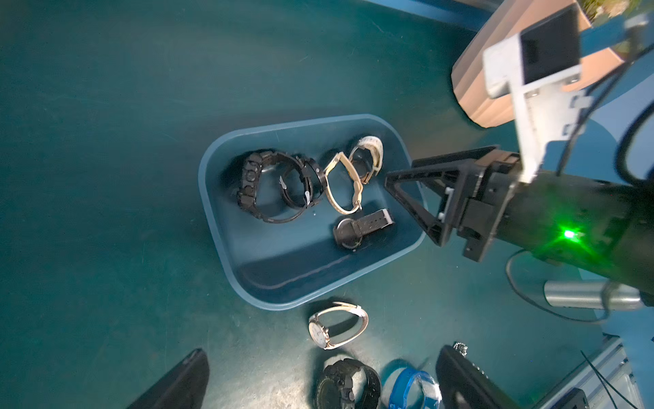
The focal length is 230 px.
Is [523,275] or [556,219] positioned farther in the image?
[523,275]

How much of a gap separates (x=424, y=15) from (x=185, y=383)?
2.058 ft

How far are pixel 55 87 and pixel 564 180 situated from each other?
433mm

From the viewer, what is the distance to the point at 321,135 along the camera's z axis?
0.27 metres

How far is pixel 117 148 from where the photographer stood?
8.91 inches

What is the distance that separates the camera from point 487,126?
46.3cm

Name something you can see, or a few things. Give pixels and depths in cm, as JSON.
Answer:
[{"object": "storage box", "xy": [290, 263], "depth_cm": 26.7}]

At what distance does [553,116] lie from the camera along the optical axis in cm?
13.9

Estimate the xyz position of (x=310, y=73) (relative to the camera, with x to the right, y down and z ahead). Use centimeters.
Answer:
(-1.9, -19.3, 33.0)

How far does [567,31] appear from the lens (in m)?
0.12

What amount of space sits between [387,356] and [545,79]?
0.972 feet

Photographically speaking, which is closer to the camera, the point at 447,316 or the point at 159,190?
the point at 159,190

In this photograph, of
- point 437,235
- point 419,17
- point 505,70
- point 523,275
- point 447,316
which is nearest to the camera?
point 505,70

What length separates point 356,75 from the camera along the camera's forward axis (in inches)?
14.30

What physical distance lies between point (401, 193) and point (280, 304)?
0.495 ft

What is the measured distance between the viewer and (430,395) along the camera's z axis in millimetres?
292

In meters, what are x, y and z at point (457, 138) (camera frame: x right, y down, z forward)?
(0.251, -0.136, 0.428)

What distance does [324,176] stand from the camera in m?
0.27
